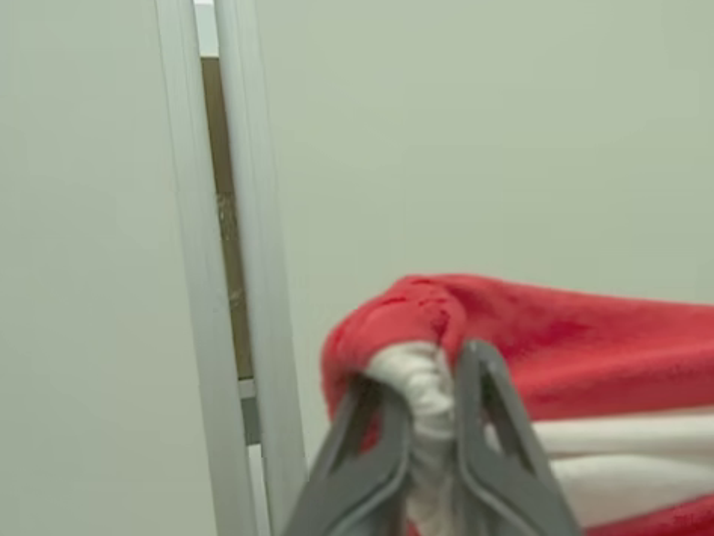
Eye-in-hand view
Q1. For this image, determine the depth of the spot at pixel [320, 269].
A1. ~704 mm

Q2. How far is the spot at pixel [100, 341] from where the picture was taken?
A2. ~602 mm

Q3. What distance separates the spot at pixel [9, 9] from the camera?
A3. ~630 mm

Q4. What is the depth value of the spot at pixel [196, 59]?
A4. ~691 mm

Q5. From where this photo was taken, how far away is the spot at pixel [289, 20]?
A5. ~746 mm

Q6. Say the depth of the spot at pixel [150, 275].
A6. ~627 mm

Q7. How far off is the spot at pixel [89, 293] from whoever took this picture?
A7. ~606 mm

